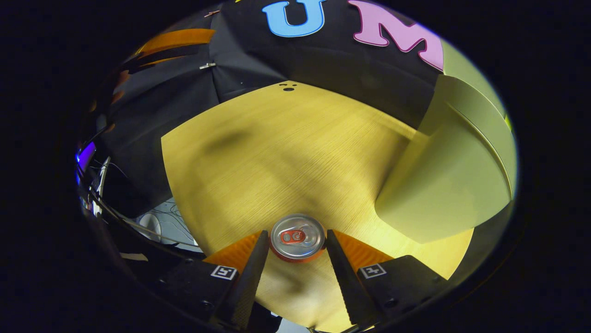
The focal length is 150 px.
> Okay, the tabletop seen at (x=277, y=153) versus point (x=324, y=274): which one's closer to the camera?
Point (x=324, y=274) sits closer.
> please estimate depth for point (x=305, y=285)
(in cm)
Estimated at 15.7 centimetres.
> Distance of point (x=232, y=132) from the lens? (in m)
Its depth is about 0.390 metres.
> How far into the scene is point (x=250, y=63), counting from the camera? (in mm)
Depth: 631 millimetres.
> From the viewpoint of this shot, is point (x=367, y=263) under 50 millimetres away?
no
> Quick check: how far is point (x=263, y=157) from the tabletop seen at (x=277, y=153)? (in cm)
I get 3.5 centimetres.
